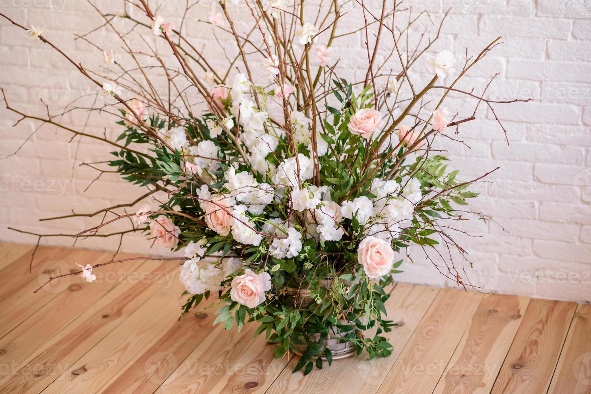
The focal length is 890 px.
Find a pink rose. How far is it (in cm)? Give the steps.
Pixel: (375, 256)
Opposite edges: (367, 237), (383, 275)
Apparent span = √((383 − 367)² + (275 − 237)²) = 41 px
Real span ≈ 8.6 cm
Depth = focal length × real span ÷ apparent span = 890 × 8.6 ÷ 41 = 186.7 cm
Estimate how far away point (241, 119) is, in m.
1.95
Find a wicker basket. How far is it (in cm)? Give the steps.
Pixel: (333, 332)
Opposite edges: (299, 288), (343, 357)
Apparent span = √((343 − 299)² + (357 − 288)²) = 82 px
Real span ≈ 19.6 cm
Depth = focal length × real span ÷ apparent span = 890 × 19.6 ÷ 82 = 212.7 cm
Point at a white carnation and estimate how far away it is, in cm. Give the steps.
Pixel: (292, 170)
Opposite edges: (273, 180), (311, 163)
Apparent span = √((311 − 273)² + (180 − 163)²) = 42 px
Real span ≈ 9.0 cm
Depth = focal length × real span ÷ apparent span = 890 × 9.0 ÷ 42 = 190.7 cm
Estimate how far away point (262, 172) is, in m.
1.97
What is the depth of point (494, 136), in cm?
235.5
